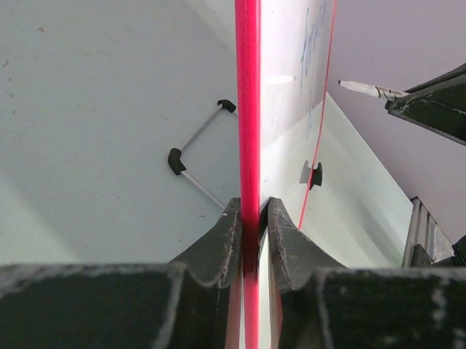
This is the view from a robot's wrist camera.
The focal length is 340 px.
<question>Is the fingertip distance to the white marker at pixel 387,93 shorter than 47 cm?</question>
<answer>yes</answer>
